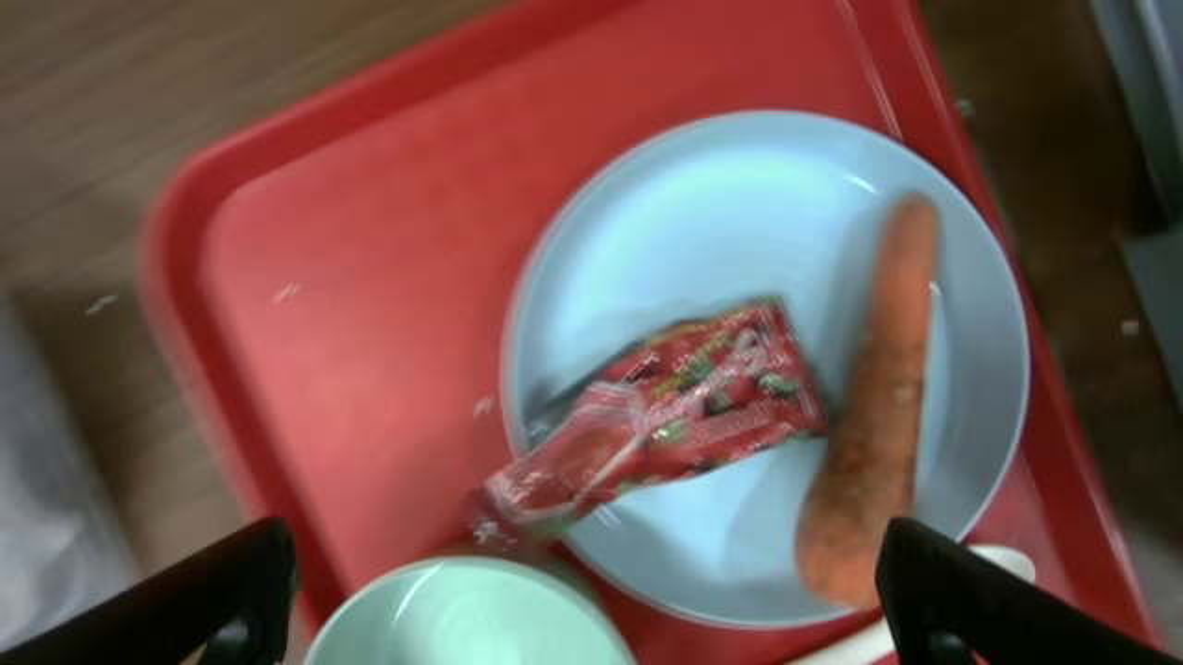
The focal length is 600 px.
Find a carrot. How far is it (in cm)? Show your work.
Position in the image: (871, 435)
Endpoints: (831, 603), (938, 236)
Size in the image = sqrt((938 - 831)^2 + (603 - 236)^2) = 382 px
True size ≈ 13.4 cm
Distance from the camera = focal length * true size / size in the image = 600 * 13.4 / 382 = 21.0 cm
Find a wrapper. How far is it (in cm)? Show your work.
Position in the image: (658, 423)
Endpoints: (485, 483), (803, 357)
Size in the image = sqrt((803 - 485)^2 + (483 - 357)^2) = 342 px
True size ≈ 12.6 cm
Distance from the camera = focal length * true size / size in the image = 600 * 12.6 / 342 = 22.1 cm
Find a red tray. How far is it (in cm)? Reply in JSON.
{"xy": [352, 278], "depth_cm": 23.8}
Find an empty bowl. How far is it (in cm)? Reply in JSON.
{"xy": [485, 619], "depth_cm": 24.3}
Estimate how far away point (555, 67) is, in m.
0.230
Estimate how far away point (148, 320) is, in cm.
24.5
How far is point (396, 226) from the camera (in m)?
0.236
